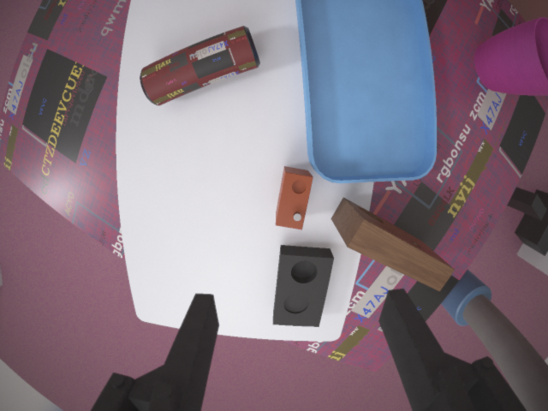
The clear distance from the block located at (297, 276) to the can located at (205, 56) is 0.220 m.
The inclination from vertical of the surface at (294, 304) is 90°.
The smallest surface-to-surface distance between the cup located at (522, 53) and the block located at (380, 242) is 0.252 m.
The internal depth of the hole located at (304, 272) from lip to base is 0.014 m.
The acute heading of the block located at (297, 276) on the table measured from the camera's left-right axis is 85°.
